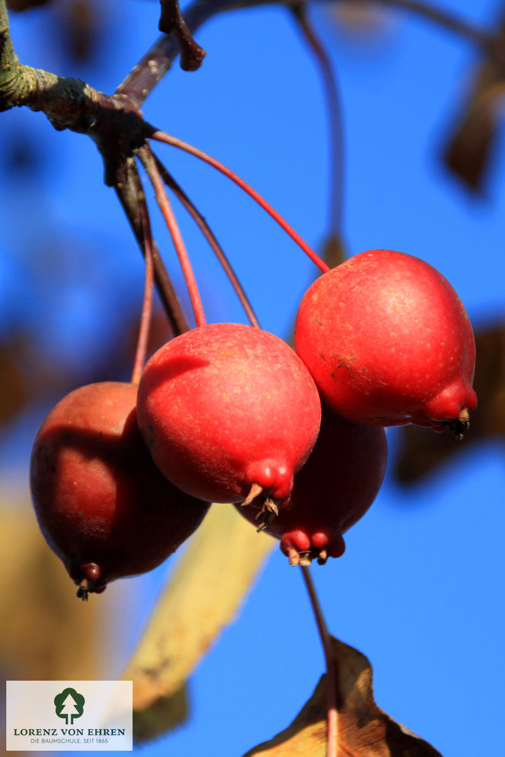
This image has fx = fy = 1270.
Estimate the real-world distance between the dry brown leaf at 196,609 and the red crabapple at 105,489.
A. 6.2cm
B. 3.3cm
A
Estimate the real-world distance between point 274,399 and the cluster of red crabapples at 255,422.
0.4cm.
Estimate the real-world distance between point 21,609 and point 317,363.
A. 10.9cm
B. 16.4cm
B
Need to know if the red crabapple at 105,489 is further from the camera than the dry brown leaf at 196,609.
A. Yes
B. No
B
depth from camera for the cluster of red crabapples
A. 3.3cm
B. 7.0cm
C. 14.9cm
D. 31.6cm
C
